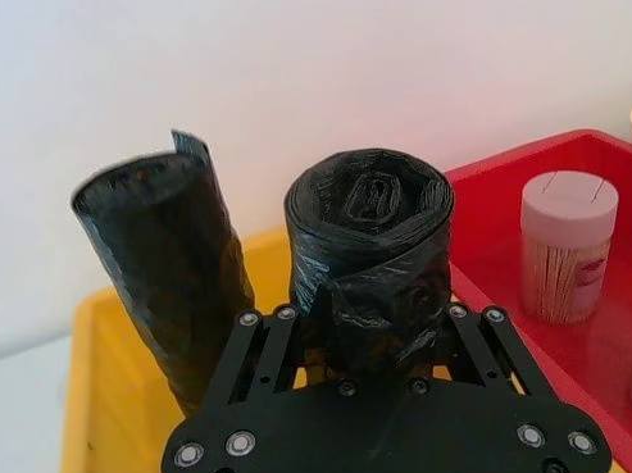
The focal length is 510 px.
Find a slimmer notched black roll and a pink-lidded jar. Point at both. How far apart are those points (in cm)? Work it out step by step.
Slimmer notched black roll: pixel (153, 214), depth ≈ 16.3 cm
Pink-lidded jar: pixel (569, 205), depth ≈ 26.7 cm
Offset across the image ≈ 17.7 cm
Depth offset = 26.7 - 16.3 = 10.4 cm
Distance = √(offset across the image² + depth offset²) = √(17.7² + 10.4²) = 20.5 cm
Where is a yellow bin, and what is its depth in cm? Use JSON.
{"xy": [122, 409], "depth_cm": 25.6}
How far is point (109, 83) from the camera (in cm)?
30.8
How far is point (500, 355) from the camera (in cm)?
14.6
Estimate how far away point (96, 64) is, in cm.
30.1
